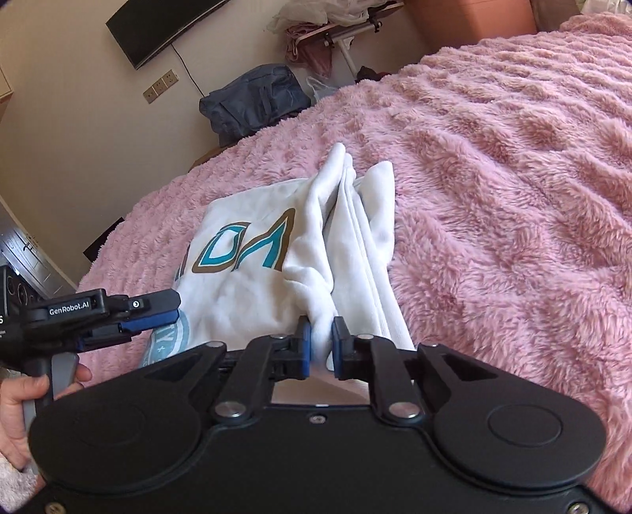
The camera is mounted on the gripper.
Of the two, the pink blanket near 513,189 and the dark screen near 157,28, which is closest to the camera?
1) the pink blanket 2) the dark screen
1)
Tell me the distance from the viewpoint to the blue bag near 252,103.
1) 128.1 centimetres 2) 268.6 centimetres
1)
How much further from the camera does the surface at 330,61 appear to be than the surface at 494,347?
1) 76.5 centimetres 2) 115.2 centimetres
2)
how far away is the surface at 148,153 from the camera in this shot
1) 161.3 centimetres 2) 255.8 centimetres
1)
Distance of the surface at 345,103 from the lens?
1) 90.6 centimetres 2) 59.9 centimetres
2)
